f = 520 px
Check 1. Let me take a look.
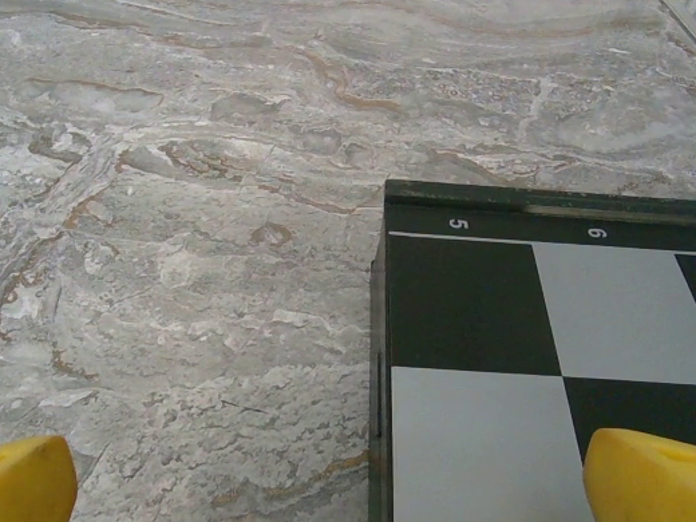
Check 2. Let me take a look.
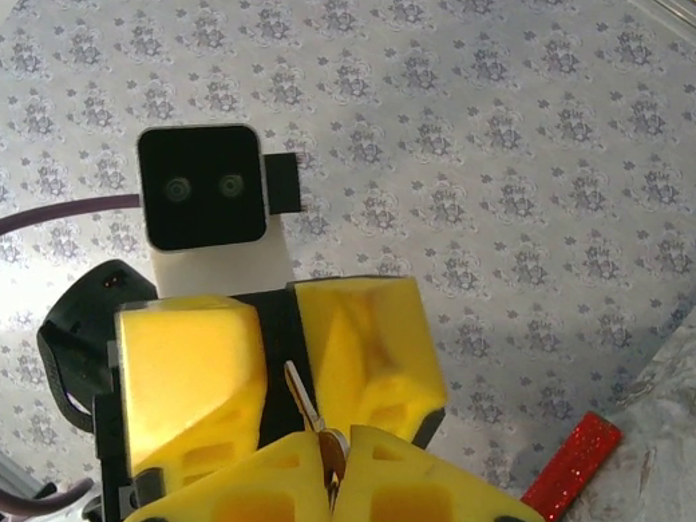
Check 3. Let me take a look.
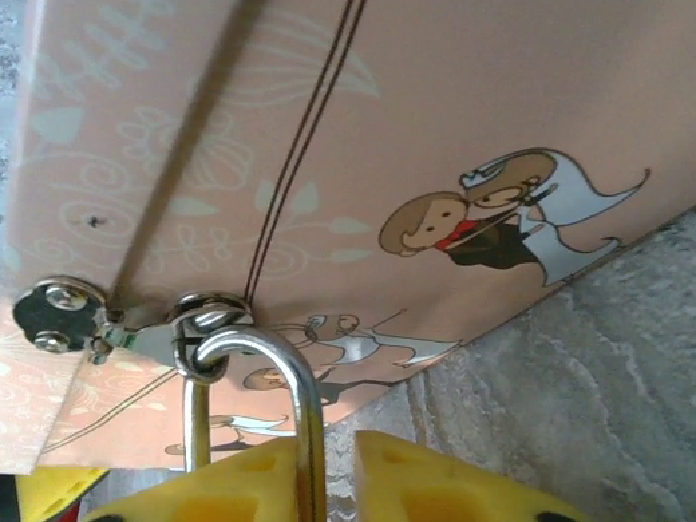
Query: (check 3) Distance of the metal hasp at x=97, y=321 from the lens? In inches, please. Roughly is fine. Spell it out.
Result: Three inches.
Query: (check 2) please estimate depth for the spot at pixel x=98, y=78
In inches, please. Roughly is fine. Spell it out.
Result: Twenty-six inches.
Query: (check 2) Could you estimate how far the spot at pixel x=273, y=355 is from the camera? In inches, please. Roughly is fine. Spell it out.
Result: Six inches.
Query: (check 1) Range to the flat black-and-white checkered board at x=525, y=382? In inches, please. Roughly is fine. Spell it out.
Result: Five inches.
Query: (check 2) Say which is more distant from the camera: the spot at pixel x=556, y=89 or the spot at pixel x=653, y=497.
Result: The spot at pixel x=556, y=89.
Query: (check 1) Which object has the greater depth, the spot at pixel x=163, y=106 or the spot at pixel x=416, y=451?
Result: The spot at pixel x=163, y=106.
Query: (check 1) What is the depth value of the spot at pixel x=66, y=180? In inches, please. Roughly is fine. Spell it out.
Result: Eight inches.
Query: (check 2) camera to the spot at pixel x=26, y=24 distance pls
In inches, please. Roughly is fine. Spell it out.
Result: Twenty-six inches.
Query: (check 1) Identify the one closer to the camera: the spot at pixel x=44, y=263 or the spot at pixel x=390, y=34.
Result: The spot at pixel x=44, y=263.
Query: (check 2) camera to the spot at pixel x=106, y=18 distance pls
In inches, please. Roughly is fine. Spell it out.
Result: Twenty-six inches.
